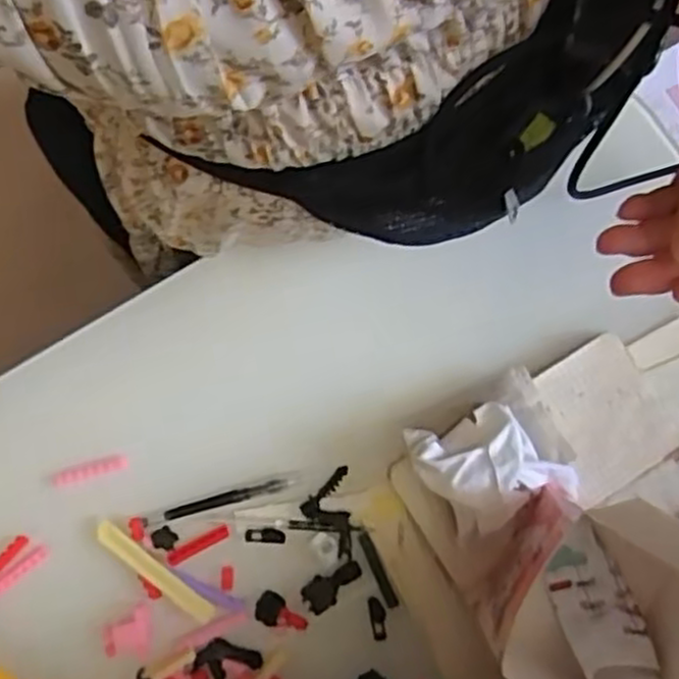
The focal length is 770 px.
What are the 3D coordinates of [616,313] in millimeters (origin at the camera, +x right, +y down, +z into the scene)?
(185, -18, 514)

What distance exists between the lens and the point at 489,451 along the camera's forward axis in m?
0.455

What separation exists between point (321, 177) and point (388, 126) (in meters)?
0.046

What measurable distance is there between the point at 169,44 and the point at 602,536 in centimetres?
38.9

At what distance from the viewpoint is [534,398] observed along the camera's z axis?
497mm

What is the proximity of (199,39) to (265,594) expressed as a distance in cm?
36.8

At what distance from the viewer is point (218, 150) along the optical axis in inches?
13.89

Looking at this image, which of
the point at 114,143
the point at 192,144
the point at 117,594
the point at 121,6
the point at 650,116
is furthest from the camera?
the point at 650,116

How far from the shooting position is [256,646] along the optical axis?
0.486 metres

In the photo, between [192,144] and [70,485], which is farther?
[70,485]

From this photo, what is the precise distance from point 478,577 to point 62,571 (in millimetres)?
265

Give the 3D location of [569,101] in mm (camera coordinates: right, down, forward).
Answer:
(120, -125, 397)

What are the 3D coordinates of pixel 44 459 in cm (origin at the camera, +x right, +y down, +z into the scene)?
(-19.2, 7.8, 50.0)

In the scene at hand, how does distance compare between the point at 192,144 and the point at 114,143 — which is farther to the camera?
the point at 114,143

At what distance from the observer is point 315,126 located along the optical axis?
0.335m

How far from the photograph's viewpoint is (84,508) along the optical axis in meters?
0.500

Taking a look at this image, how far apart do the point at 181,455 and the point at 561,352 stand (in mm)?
260

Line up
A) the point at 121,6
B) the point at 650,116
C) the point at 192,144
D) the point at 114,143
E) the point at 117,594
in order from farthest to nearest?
1. the point at 650,116
2. the point at 117,594
3. the point at 114,143
4. the point at 192,144
5. the point at 121,6

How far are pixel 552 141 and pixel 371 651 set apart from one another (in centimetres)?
32.9

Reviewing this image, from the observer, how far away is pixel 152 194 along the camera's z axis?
0.423m

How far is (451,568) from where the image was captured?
0.487m

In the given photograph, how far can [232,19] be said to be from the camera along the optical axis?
0.224 metres
